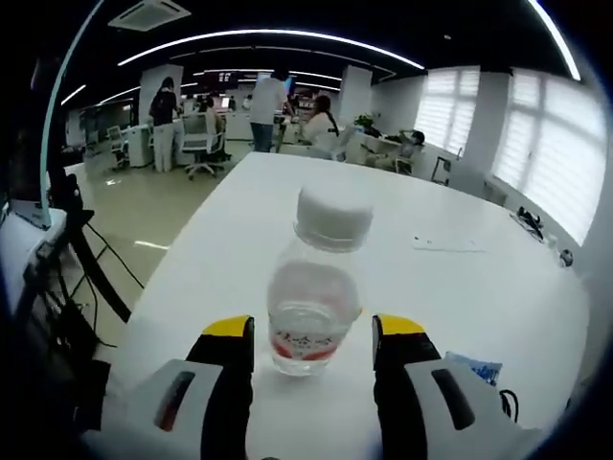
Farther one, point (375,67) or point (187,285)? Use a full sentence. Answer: Looking at point (375,67) and point (187,285), the one further back is point (375,67).
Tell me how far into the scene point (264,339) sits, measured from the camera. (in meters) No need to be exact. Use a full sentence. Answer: The distance from the camera to point (264,339) comes out to 0.2 meters.
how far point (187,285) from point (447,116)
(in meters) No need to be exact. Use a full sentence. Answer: In the real scene, point (187,285) and point (447,116) are separated by 4.4 meters, point to point.
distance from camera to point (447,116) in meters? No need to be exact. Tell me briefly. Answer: From the lens, point (447,116) is about 2.8 meters away.
